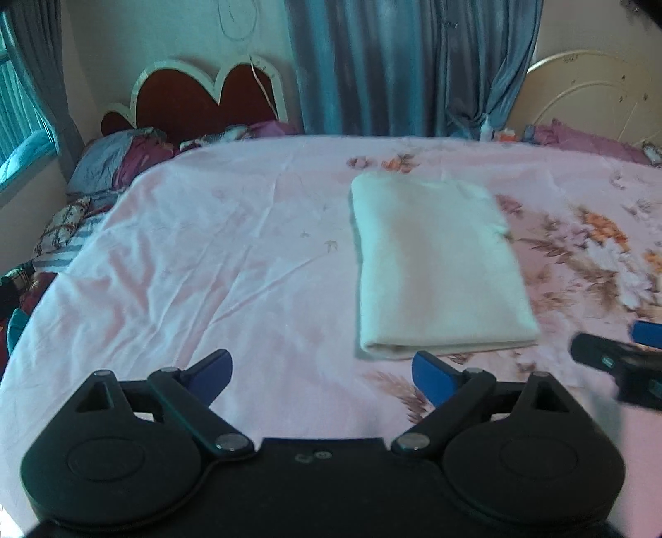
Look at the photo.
Q1. Looking from the camera, how much further away is the point at (376, 163) than the point at (481, 393)?
Options: 426mm | 1907mm | 4036mm | 901mm
A1. 426mm

Q2. Looking from the camera, how much further away is the point at (540, 106) than the point at (105, 282)?
Options: 603mm | 859mm | 423mm
A2. 859mm

Q3. Looking from the camera, how much further away is the point at (246, 84) than the point at (317, 268)?
Options: 1069mm | 2078mm | 550mm | 4037mm
A3. 1069mm

Q4. Distance of the point at (293, 255) from the lens?
Options: 97mm | 378mm | 191mm | 747mm
A4. 378mm

Q5. I need the actual distance from the point at (481, 393) to the point at (376, 163), not the on-screen one.
Options: 283mm | 164mm | 491mm
A5. 491mm

